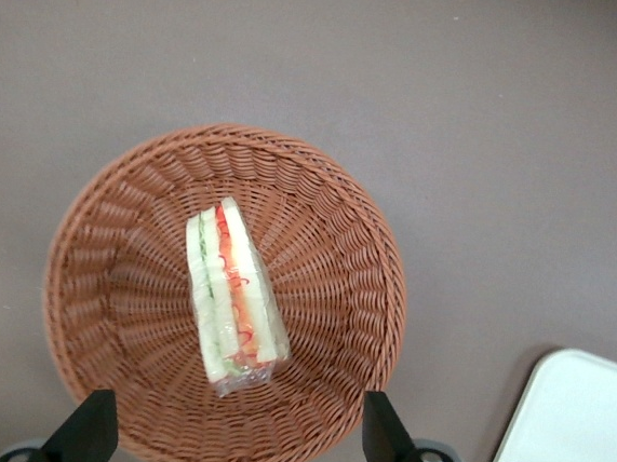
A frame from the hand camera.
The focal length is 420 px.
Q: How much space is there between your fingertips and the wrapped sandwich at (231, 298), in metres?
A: around 0.128 metres
